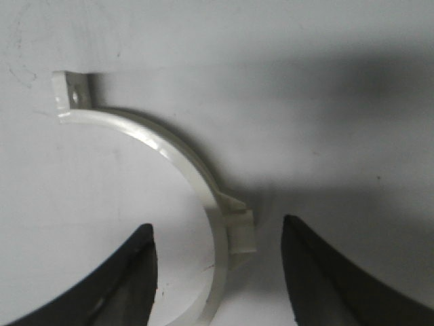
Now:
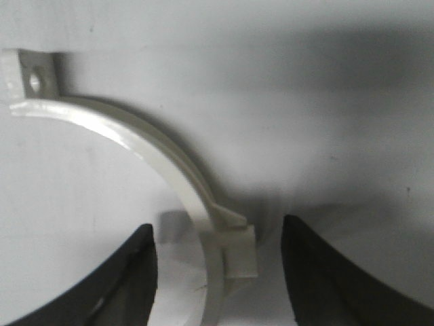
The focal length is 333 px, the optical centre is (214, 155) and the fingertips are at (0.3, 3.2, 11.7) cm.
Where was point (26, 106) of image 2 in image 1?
[70, 115]
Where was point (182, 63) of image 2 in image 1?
[191, 79]
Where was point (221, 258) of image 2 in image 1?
[226, 237]
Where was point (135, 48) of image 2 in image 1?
[153, 69]
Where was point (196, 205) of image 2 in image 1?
[206, 195]
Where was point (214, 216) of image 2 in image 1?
[220, 203]
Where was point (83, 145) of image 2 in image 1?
[111, 147]
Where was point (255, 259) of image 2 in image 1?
[254, 236]
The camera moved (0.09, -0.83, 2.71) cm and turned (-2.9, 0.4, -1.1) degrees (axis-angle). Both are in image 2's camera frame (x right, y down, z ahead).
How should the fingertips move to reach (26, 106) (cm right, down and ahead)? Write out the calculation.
Same point in image 1: (70, 115)
Lens distortion: small
With the camera's turn undone = (70, 115) rotated by (2.9, -0.4, 1.1) degrees = (67, 95)
Disparity in x = 67 − 26 = 41 px
Pixels from centre = 67 − 214 = -147 px
Depth = (focal length × move right − pixels from centre × move ahead) ÷ disparity = (333 × 0.09 − (-147) × 2.71) ÷ 41 = (29.97 − (-398.37)) ÷ 41 = 428.34 ÷ 41 = 10.4 cm
Right of the camera = (x − centre x) × depth ÷ focal length = (26 − 214) × 10.4 ÷ 333 = -5.9 cm
Down from the camera = (y − centre y) × depth ÷ focal length = (106 − 155) × 10.4 ÷ 333 = -1.5 cm
From the fingertips = (right, down, depth) − fingertips = (-5.9, -1.5, 10.4) − (0.3, 3.2, 11.7) = (-6.2, -4.7, -1.3) cm
Between the fingers? no
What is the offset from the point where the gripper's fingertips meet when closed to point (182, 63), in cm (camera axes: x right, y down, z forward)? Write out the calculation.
Same point in image 1: (191, 79)
Lens distortion: small
With the camera's turn undone = (191, 79) rotated by (2.9, -0.4, 1.1) degrees = (190, 61)
Disparity in x = 190 − 182 = 8 px, too small to triangulate
Estimated depth ≈ 12.0 cm
Right of the camera = (x − centre x) × depth ÷ focal length = (182 − 214) × 12.0 ÷ 333 = -1.2 cm
Down from the camera = (y − centre y) × depth ÷ focal length = (63 − 155) × 12.0 ÷ 333 = -3.3 cm
From the fingertips = (right, down, depth) − fingertips = (-1.2, -3.3, 12.0) − (0.3, 3.2, 11.7) = (-1.5, -6.5, 0.3) cm
Between the fingers? no
